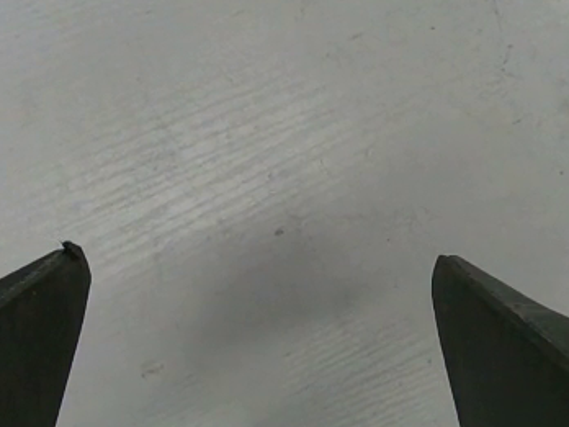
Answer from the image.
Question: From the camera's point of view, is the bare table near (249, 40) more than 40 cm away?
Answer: no

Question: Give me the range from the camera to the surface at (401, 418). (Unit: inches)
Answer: 9.8 in

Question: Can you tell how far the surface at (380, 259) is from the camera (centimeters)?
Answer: 25.0 cm

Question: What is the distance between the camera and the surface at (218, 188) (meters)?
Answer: 0.247 m

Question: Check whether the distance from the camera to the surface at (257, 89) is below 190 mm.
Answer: no

